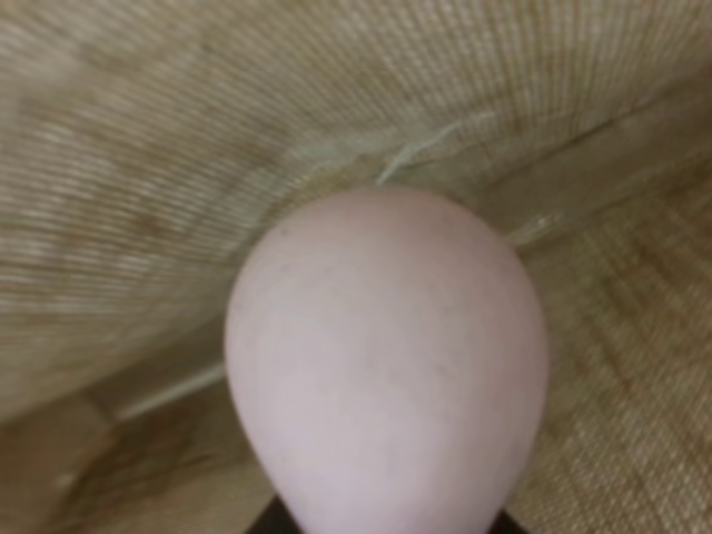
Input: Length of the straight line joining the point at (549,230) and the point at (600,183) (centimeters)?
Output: approximately 2.3 centimeters
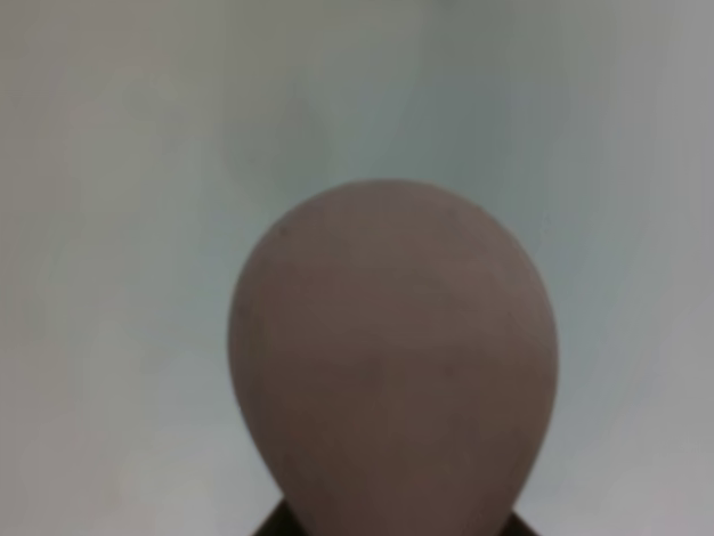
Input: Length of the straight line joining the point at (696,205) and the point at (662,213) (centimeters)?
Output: approximately 1.3 centimeters
